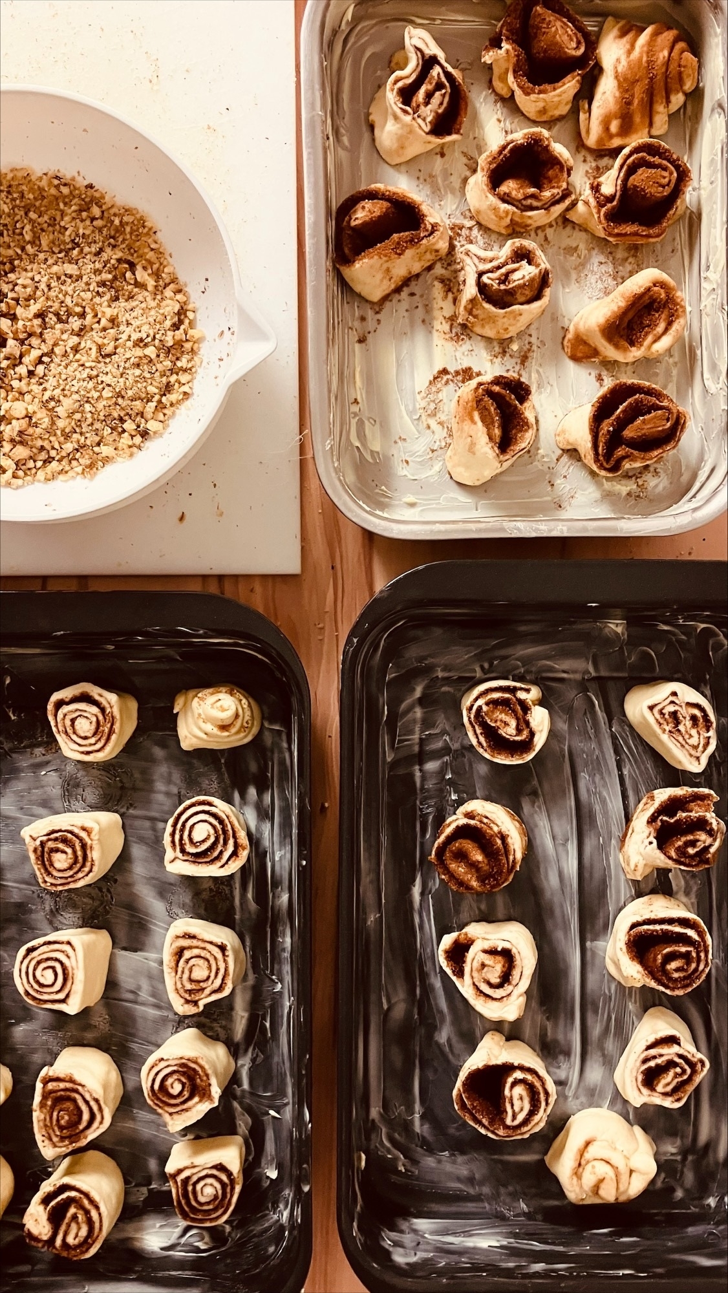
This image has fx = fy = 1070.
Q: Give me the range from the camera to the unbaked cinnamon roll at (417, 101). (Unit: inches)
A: 23.0 inches
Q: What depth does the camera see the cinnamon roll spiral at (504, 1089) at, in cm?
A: 58.2 centimetres
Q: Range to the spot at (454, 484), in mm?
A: 609 millimetres
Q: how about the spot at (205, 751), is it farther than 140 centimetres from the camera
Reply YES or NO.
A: NO
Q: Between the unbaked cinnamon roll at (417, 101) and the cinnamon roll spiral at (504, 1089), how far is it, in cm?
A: 54.2 centimetres
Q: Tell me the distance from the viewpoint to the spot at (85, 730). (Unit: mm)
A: 579 millimetres
